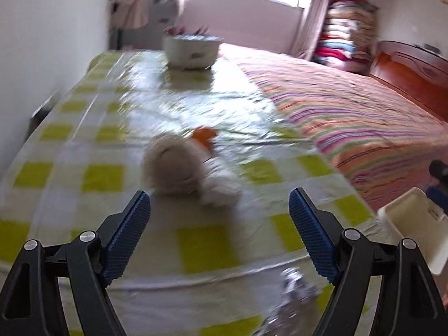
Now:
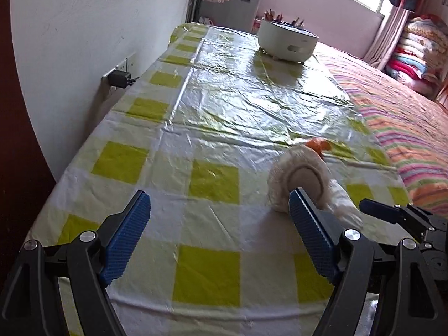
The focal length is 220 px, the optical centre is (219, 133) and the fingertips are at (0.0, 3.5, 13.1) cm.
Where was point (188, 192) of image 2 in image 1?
[81, 189]
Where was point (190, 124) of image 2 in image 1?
[89, 137]
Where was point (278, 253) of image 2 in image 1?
[160, 229]
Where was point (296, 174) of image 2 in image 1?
[161, 159]
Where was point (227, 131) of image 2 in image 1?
[120, 137]
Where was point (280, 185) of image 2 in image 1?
[149, 171]
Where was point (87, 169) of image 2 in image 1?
[10, 185]
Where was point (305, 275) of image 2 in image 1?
[190, 248]
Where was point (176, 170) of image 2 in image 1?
[72, 174]
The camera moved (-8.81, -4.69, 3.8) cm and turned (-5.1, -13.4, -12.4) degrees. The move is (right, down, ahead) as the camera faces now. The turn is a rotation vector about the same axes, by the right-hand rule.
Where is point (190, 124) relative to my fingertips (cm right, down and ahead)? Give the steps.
Match in image 1: (89, 137)
Lens distortion: too large to triangulate
Depth by eye ≈ 31.6 cm
Right of the camera = (x - centre x) × depth / focal length = (190 - 219) × 31.6 / 220 = -4.2 cm
Down from the camera = (y - centre y) × depth / focal length = (124 - 133) × 31.6 / 220 = -1.3 cm
From the fingertips = (right, down, depth) - fingertips = (-4.2, -1.3, 31.6) - (0.0, 3.5, 13.1) = (-4.2, -4.8, 18.5) cm
Would closing now pinch that exact spot? no
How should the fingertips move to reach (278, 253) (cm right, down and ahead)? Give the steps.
Match in image 1: (160, 229)
Lens distortion: too large to triangulate
Depth by eye ≈ 18.6 cm
Right of the camera ≈ 5.8 cm
Down from the camera ≈ 11.7 cm
From the fingertips = (right, down, depth) - fingertips = (5.8, 11.7, 18.6) - (0.0, 3.5, 13.1) = (5.8, 8.2, 5.5) cm
Would closing now pinch that exact spot? no
